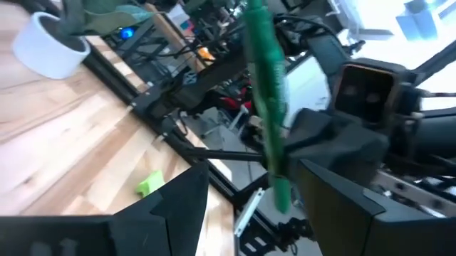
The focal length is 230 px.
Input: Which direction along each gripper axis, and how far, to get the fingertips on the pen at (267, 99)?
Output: 0.8 cm to the right, then 3.1 cm up, then 1.3 cm forward
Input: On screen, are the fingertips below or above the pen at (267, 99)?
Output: below
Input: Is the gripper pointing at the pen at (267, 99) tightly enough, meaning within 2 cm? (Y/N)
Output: N
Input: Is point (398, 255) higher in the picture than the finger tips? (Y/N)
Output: N
